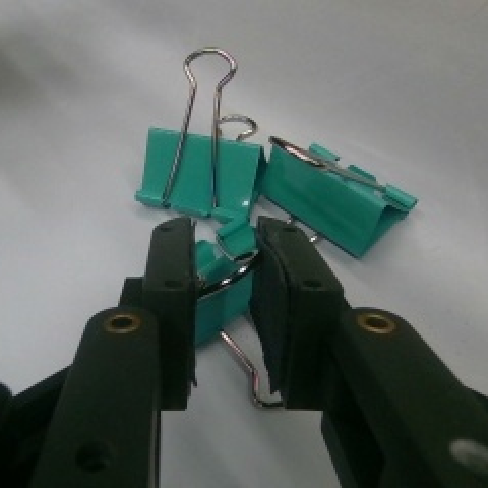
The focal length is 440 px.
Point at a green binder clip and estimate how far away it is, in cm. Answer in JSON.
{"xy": [334, 198], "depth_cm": 13.2}
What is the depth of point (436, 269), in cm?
13.1
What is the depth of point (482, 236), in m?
0.135
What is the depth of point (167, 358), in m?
0.078
